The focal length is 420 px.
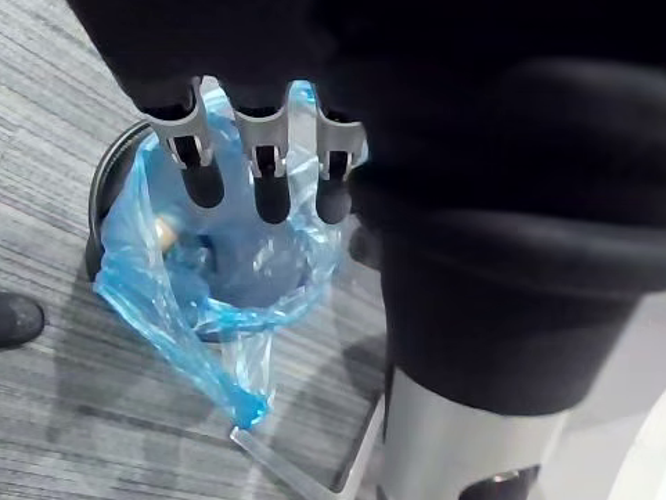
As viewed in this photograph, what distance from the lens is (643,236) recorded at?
2.08 inches

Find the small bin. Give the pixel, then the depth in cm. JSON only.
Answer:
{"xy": [108, 187], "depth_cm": 36.5}

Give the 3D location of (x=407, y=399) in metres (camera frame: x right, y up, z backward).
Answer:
(0.014, -0.029, -0.078)

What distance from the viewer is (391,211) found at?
0.066 meters

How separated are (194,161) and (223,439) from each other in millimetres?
582

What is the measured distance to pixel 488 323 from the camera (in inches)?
2.45

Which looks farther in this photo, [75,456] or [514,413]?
[75,456]

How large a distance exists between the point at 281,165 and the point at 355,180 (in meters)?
0.096

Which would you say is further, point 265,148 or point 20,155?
point 20,155

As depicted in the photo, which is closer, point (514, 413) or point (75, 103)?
point (514, 413)

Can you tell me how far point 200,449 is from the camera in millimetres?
608

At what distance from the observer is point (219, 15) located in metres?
0.067

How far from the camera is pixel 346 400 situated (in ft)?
2.467

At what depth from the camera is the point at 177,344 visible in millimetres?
296

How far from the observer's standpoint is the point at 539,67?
0.157ft

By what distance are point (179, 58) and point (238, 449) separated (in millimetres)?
668

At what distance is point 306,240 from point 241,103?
370 mm

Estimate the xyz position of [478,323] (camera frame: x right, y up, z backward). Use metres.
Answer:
(0.022, -0.011, -0.063)
